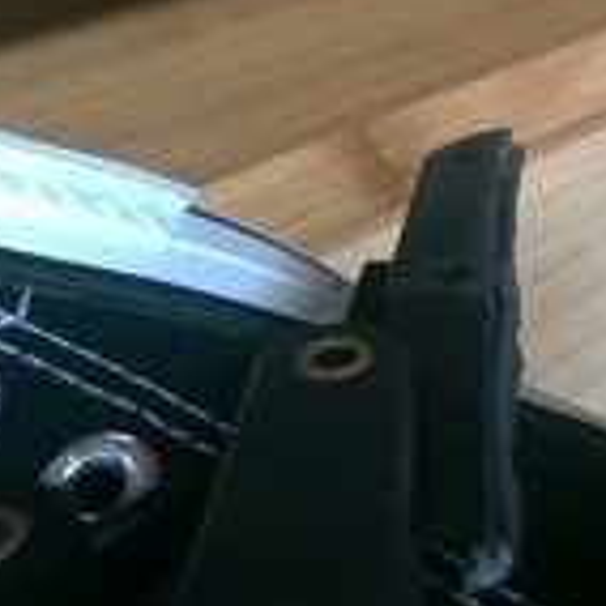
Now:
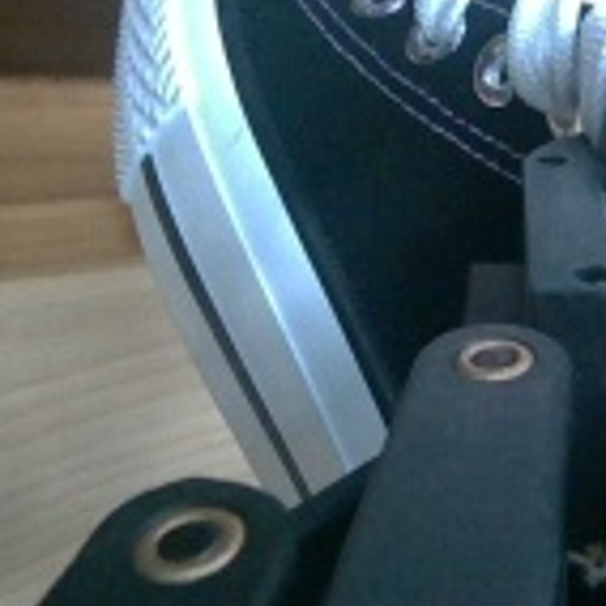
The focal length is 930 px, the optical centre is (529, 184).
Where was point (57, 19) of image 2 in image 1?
out of view
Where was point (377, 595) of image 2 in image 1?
on the gripper
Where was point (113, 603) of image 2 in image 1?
on the gripper
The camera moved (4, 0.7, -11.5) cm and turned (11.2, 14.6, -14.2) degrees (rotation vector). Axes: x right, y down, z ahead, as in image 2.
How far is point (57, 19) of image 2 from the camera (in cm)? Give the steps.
In image 1: out of view, so can't triangulate
Depth by eye ≈ 33.7 cm
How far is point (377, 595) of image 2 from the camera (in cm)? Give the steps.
In image 1: it moves with the camera, so can't triangulate
Depth by eye ≈ 5.1 cm
